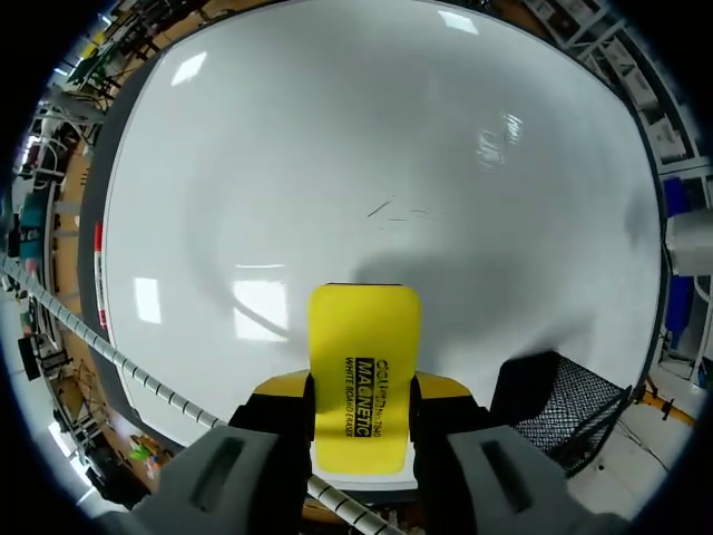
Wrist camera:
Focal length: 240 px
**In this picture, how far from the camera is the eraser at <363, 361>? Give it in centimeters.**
~9 cm

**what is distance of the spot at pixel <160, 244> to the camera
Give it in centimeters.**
~16 cm

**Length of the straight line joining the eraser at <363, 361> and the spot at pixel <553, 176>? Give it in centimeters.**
~22 cm

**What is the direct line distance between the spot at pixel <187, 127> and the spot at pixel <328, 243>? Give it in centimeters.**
~19 cm

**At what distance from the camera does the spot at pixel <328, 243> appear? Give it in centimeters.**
~15 cm

